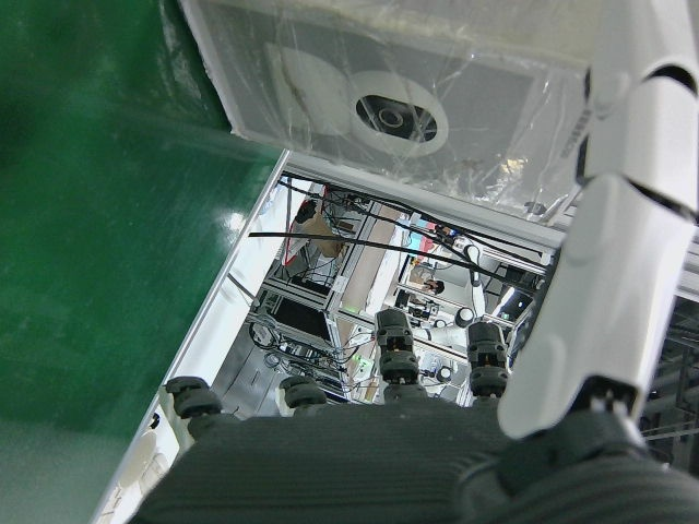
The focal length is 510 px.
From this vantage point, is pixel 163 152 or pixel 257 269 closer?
pixel 163 152

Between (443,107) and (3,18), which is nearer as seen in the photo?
(3,18)

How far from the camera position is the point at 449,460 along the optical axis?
0.328 ft

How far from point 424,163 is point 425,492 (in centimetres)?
15.7

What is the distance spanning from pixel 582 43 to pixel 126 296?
0.204 meters

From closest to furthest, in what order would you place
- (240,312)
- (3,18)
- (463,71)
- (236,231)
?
(3,18), (463,71), (236,231), (240,312)

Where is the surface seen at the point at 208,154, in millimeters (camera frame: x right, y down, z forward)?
(-72, -56, 256)

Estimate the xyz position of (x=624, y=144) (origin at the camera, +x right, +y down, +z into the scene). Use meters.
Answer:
(0.053, -0.023, 0.097)

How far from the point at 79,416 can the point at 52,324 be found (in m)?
0.057

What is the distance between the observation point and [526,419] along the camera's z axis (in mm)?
99

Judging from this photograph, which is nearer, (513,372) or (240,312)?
(513,372)

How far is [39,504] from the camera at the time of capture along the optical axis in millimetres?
214

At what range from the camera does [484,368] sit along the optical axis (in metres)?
0.233

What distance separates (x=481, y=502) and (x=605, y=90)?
84mm

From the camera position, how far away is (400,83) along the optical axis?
18.6 centimetres

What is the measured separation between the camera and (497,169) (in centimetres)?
20.5

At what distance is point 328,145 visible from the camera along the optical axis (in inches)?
9.45

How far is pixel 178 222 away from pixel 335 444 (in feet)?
0.580

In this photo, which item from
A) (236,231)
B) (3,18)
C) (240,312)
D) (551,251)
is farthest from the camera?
(240,312)

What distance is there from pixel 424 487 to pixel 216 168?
0.216m

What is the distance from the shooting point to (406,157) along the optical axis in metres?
0.224

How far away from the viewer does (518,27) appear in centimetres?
15.4

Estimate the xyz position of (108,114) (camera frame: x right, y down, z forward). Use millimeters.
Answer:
(-87, -54, 181)
